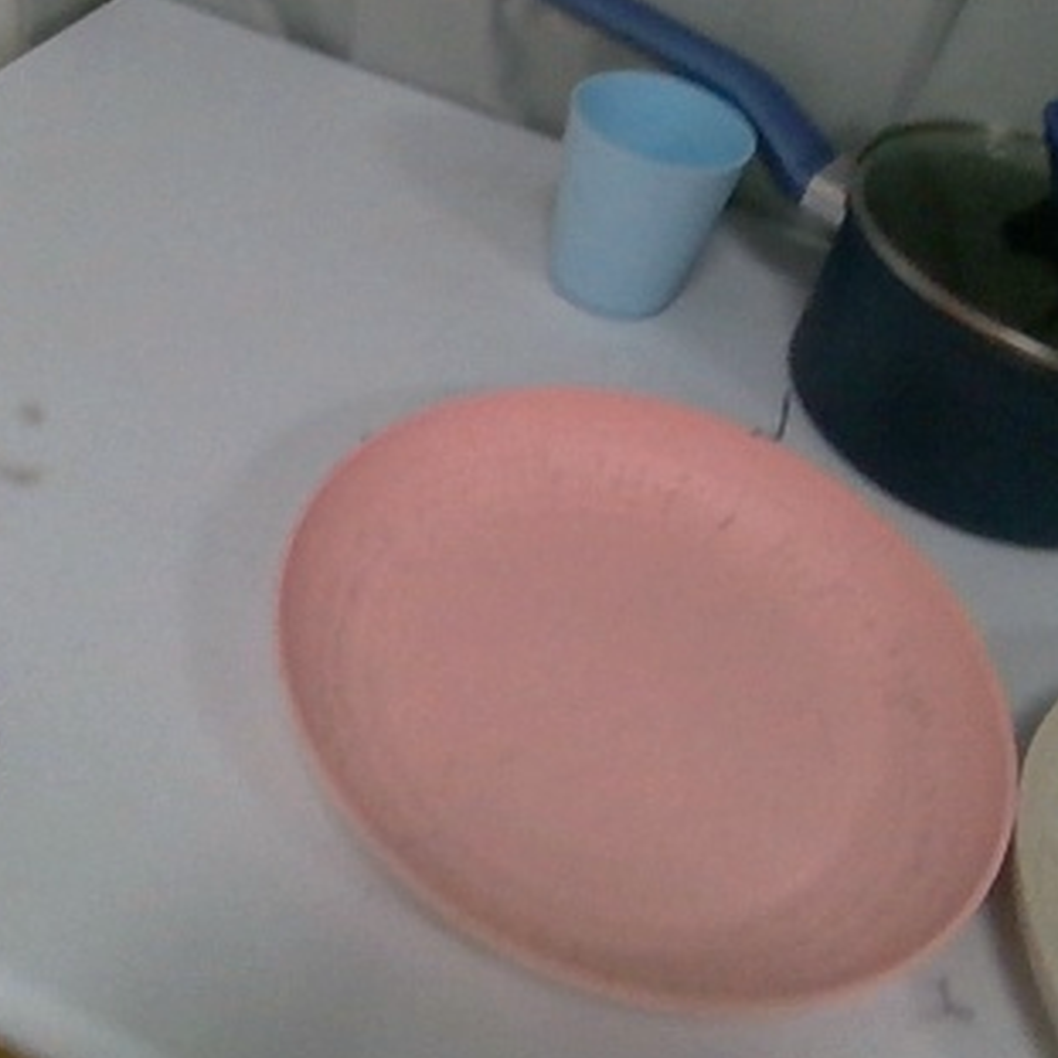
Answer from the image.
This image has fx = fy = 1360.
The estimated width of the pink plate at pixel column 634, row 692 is 22cm.
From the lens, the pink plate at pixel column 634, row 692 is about 43cm away.
